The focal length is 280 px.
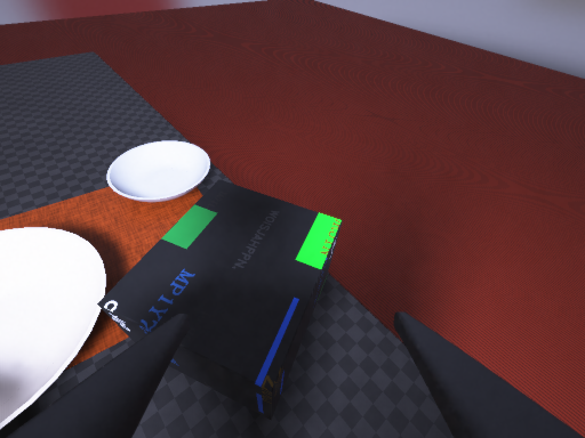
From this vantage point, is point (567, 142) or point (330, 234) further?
point (567, 142)

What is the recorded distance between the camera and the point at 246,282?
0.564ft

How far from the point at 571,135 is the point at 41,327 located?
299.7 cm

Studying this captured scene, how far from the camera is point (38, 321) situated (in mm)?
229

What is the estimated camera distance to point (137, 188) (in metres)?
0.341

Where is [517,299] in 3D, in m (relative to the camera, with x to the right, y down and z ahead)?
(0.879, 0.315, 1.098)

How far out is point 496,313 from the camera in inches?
41.44

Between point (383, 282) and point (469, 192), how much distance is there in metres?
0.839

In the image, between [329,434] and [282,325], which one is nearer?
[282,325]

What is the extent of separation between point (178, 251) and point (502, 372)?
1152mm

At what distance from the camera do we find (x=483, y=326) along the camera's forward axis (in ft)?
3.323

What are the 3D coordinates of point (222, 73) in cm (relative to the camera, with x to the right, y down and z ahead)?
(-61.5, -127.5, 245.4)

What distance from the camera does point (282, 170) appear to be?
156.6cm

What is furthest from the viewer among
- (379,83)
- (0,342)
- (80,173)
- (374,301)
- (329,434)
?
(379,83)

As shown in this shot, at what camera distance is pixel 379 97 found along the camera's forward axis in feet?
7.586

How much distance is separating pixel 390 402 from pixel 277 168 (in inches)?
56.75

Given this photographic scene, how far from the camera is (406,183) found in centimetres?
155.7
